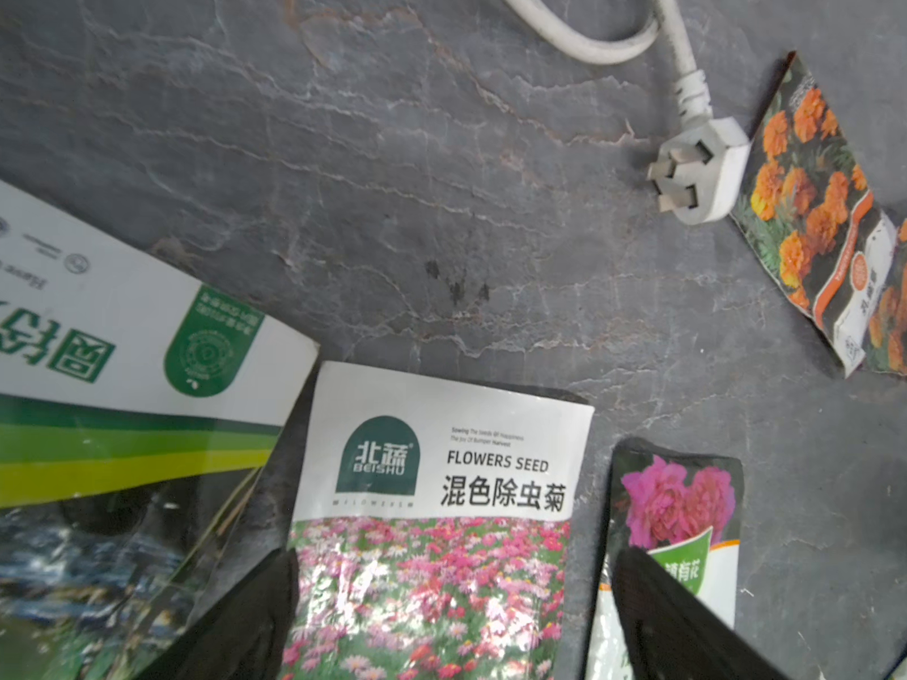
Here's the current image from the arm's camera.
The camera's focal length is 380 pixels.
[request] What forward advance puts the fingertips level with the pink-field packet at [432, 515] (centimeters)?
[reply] about 2.7 centimeters
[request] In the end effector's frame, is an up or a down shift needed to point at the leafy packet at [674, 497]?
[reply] down
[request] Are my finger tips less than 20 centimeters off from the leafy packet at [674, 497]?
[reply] yes
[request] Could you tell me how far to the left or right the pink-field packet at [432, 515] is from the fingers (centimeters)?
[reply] left: 0.7 centimeters
